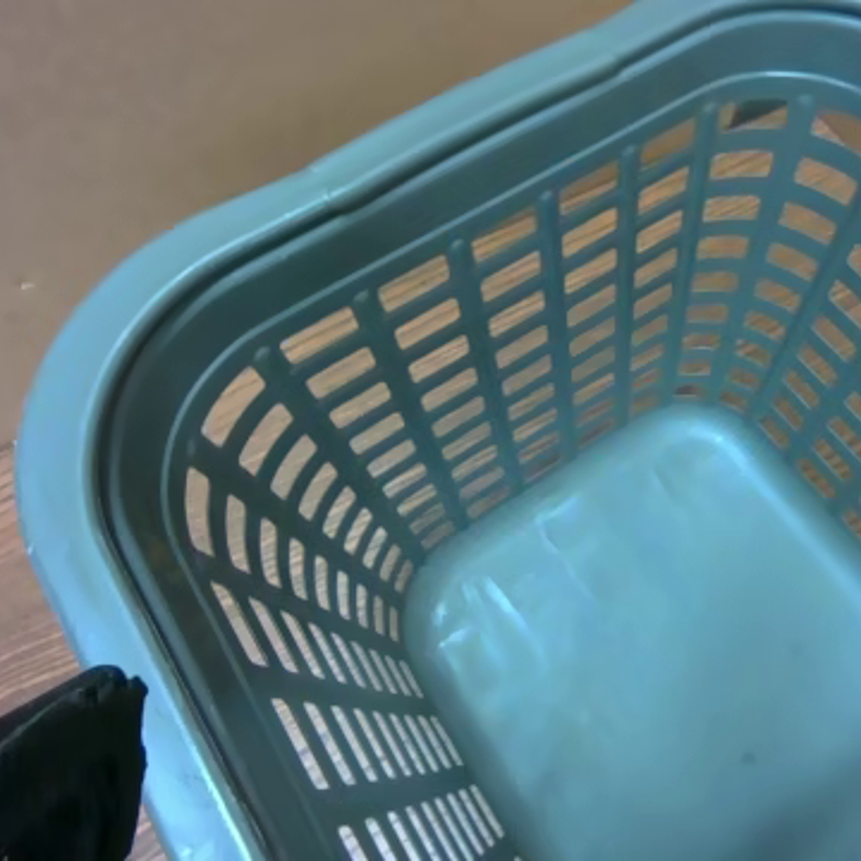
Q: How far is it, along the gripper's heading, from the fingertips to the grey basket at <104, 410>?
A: Roughly 10.1 centimeters ahead of the tips.
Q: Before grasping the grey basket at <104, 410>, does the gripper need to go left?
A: Yep
